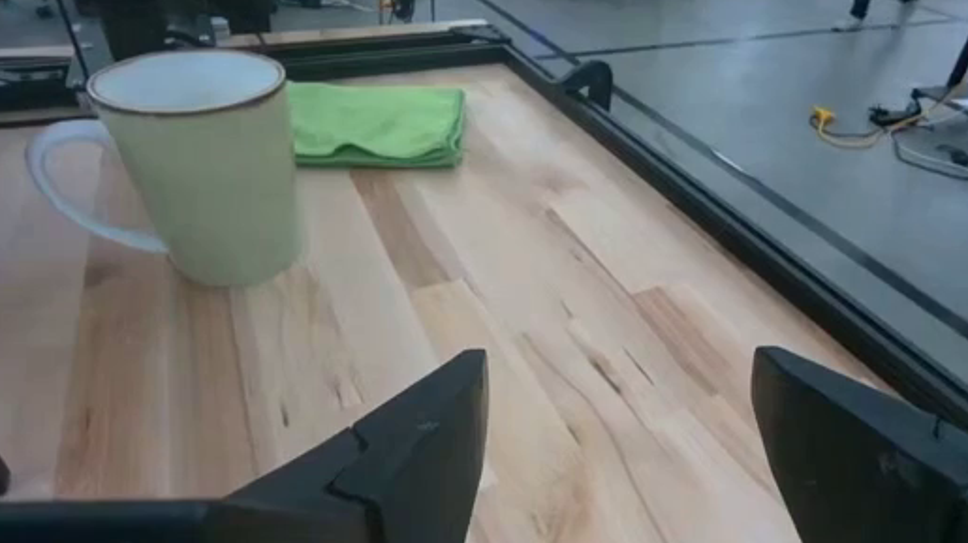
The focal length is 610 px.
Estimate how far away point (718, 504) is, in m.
0.280
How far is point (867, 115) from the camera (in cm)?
298.9
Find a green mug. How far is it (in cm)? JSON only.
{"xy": [177, 113], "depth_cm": 29.8}
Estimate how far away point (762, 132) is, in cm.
276.3
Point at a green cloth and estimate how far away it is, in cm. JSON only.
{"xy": [374, 126], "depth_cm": 53.7}
